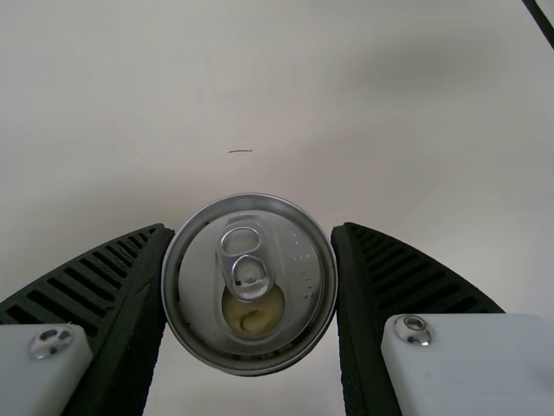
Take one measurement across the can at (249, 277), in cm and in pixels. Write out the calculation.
Actual span ≈ 5.7 cm
Edges: (249, 194), (249, 375)
Apparent span = 375 − 194 = 181 px
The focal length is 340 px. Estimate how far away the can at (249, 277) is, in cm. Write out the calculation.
Distance = focal length × actual span / apparent span = 340 × 5.7 / 181 = 10.7 cm
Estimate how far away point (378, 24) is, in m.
0.395
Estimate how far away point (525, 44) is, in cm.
40.4
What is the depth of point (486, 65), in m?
0.388
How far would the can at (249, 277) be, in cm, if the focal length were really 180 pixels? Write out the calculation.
Distance = focal length × actual span / apparent span = 180 × 5.7 / 181 = 5.7 cm
